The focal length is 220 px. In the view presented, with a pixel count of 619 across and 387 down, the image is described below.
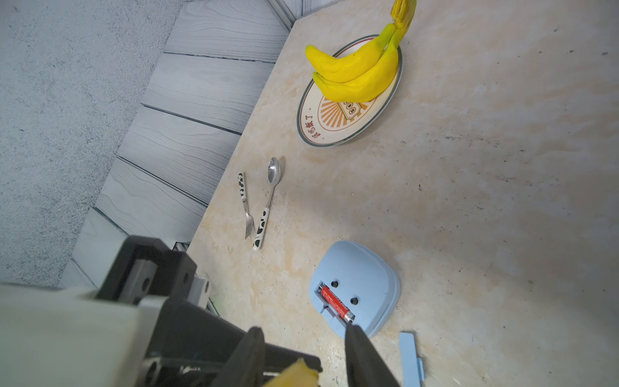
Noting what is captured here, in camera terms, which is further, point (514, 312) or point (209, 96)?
point (209, 96)

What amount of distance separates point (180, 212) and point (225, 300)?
1.070ft

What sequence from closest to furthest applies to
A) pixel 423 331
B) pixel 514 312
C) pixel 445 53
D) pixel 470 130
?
1. pixel 514 312
2. pixel 423 331
3. pixel 470 130
4. pixel 445 53

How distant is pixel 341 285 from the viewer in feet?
0.814

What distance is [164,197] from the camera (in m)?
0.593

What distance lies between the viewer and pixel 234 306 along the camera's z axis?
40.7 centimetres

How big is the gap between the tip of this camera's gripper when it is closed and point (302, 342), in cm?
23.9

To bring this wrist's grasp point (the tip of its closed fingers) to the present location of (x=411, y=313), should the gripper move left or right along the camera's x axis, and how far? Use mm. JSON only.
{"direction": "right", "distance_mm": 111}

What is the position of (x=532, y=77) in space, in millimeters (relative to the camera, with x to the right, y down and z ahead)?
(235, -123, 225)

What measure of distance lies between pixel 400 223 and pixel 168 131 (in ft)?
1.920

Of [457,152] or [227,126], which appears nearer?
[457,152]

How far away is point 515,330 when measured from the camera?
0.179m

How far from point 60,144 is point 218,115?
333mm

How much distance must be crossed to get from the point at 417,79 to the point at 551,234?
0.760 ft

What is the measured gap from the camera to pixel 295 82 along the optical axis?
0.513 metres

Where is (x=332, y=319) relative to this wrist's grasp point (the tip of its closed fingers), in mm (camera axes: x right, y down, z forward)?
(30, 69, 147)

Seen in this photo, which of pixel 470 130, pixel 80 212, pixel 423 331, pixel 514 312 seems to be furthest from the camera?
pixel 80 212

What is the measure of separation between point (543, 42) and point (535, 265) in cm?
21.8

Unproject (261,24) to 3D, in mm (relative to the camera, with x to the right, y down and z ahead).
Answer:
(-123, -476, 614)

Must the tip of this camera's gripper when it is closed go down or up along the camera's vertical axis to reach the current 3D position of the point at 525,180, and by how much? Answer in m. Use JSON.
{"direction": "up", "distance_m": 0.072}

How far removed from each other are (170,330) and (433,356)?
0.233 metres

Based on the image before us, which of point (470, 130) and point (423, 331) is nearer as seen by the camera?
point (423, 331)

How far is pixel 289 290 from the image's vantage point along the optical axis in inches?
13.30

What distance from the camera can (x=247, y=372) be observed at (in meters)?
0.068

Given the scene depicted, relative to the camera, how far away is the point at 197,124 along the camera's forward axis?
589 millimetres

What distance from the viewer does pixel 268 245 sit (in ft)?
1.312

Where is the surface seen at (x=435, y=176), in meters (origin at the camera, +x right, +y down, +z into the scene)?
(0.153, -0.031, 0.254)
